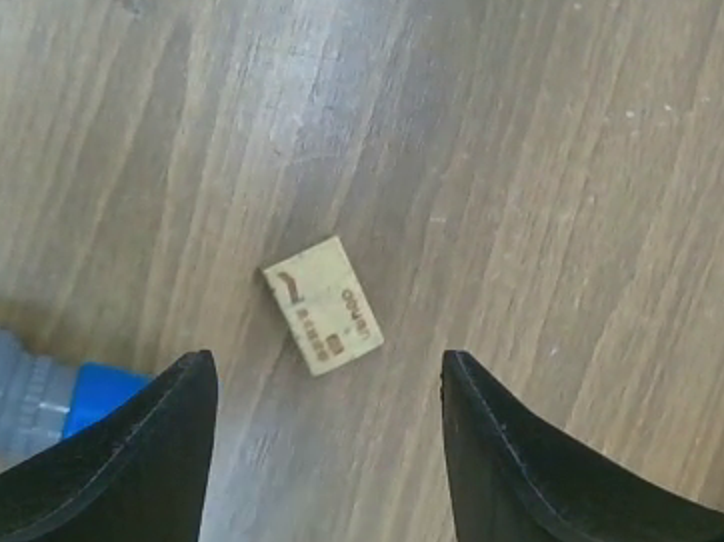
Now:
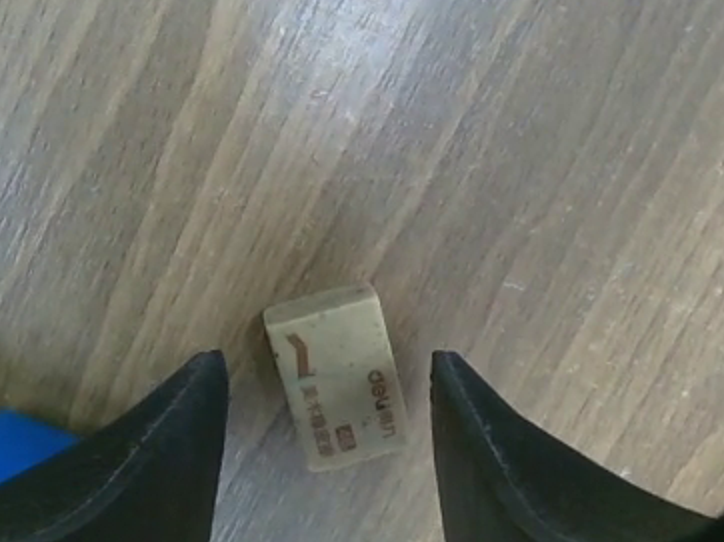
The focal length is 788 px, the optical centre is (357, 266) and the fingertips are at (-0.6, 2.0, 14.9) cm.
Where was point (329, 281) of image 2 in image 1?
[303, 235]
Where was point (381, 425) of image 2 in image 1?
[358, 330]
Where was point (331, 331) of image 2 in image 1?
[308, 264]
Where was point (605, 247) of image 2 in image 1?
[498, 180]
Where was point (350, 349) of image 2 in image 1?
[325, 275]
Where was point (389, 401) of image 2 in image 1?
[360, 311]
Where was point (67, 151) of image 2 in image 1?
[103, 172]
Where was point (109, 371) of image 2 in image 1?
[156, 328]
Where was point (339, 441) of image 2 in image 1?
[330, 347]
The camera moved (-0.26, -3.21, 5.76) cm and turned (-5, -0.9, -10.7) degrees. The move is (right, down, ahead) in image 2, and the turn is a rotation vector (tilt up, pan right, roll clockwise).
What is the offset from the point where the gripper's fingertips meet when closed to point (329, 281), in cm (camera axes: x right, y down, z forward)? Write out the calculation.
Same point in image 1: (303, 235)
Lens distortion: small
Corrected for the turn = (303, 235) rotated by (5, 0.9, 10.7) degrees = (328, 158)
Parallax in y = 158 - 281 = -123 px
Pixels from centre = 158 - 266 = -108 px
Depth = (focal length * move down - pixels from centre * move ahead) / parallax = (788 * (-3.21) - (-108) * 5.76) / (-123) = (-2529.48 - (-622.08)) / (-123) = -1907.4 / (-123) = 15.5 cm
Right of the camera = (x - centre x) * depth / focal length = (329 - 357) * 15.5 / 788 = -0.6 cm
Down from the camera = (y - centre y) * depth / focal length = (281 - 266) * 15.5 / 788 = 0.3 cm
From the fingertips = (right, down, depth) - fingertips = (-0.6, 0.3, 15.5) - (-0.6, 2.0, 14.9) = (0.0, -1.7, 0.6) cm
If I closed now, would that point be between the fingertips? no
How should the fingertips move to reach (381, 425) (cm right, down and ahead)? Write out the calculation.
Same point in image 1: (358, 330)
Lens distortion: small
Corrected for the turn = (358, 330) rotated by (5, 0.9, 10.7) degrees = (365, 262)
Parallax in y = 262 - 425 = -163 px
Pixels from centre = 262 - 266 = -4 px
Depth = (focal length * move down - pixels from centre * move ahead) / parallax = (788 * (-3.21) - (-4) * 5.76) / (-163) = (-2529.48 - (-23.04)) / (-163) = -2506.44 / (-163) = 15.4 cm
Right of the camera = (x - centre x) * depth / focal length = (381 - 357) * 15.4 / 788 = 0.5 cm
Down from the camera = (y - centre y) * depth / focal length = (425 - 266) * 15.4 / 788 = 3.1 cm
From the fingertips = (right, down, depth) - fingertips = (0.5, 3.1, 15.4) - (-0.6, 2.0, 14.9) = (1.1, 1.1, 0.5) cm
If I closed now, would that point be between the fingertips? maybe
